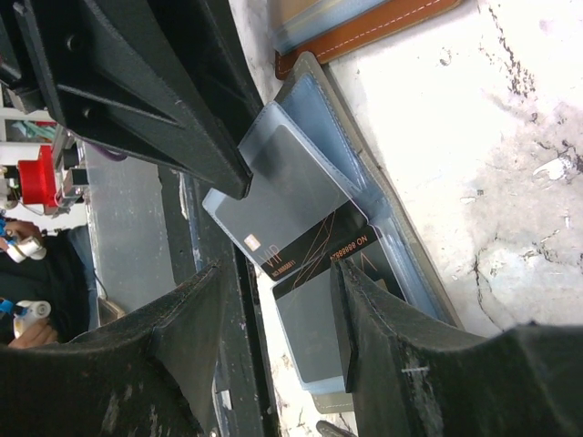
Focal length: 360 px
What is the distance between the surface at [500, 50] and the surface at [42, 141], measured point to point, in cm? It comes to 229.2 centimeters.
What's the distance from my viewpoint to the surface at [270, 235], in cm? Roughly 18.6 centimeters.
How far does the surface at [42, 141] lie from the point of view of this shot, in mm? Estimated at 1880 millimeters.
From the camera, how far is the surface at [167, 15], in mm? It's 144 millimeters away.
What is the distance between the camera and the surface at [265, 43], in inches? The surface at [265, 43] sits about 8.1 inches away.
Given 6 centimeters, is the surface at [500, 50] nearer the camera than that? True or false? False
